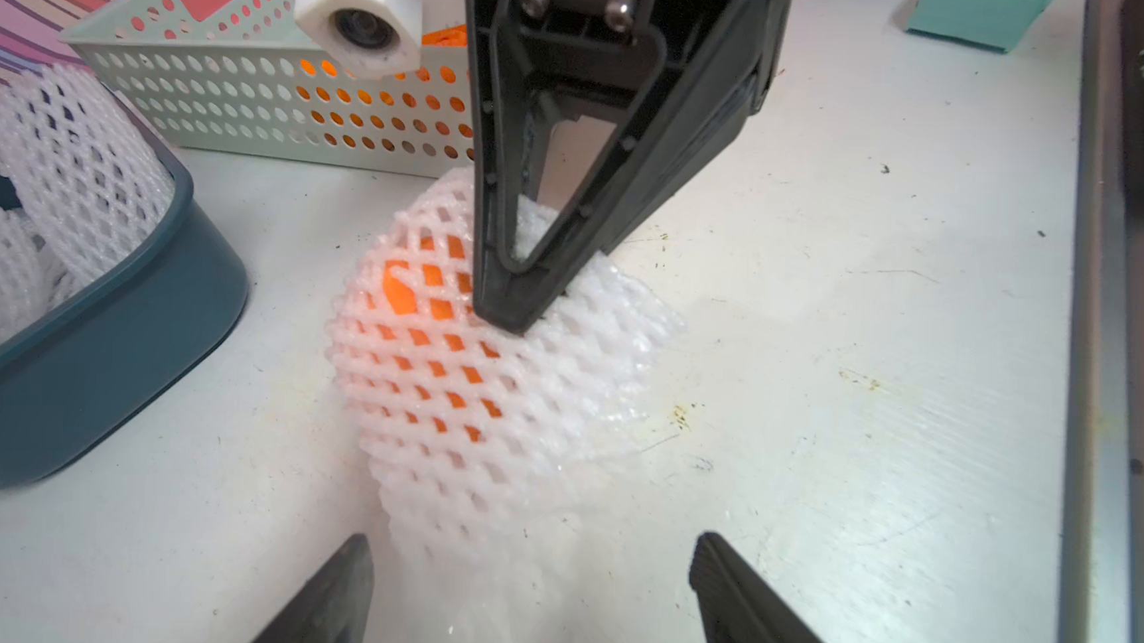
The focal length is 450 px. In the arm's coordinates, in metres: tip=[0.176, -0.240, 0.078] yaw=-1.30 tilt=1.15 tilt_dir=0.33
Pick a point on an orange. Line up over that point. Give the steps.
Orange: pixel (419, 293)
Going straight down, the gripper lands at: (560, 607)
Error right in the image ≈ -0.028 m
Error up in the image ≈ 0.057 m
Image right, in the arm's axes = (cos(yaw), sin(yaw)) = (cos(-1.30), sin(-1.30)) = (0.267, -0.964)
Image up, in the arm's axes = (-sin(yaw), cos(yaw)) = (0.964, 0.267)
Move = error right × image right + error up × image up = -0.028 × (0.267, -0.964) + 0.057 × (0.964, 0.267) = (0.047, 0.042) m
New position = tip + move = (0.176, -0.240) + (0.047, 0.042) = (0.223, -0.198) m
Length of the move = √(0.047² + 0.042²) = 0.063 m
Lined up before moving (within 0.02 m)? 0.063 ≥ 0.02, so no
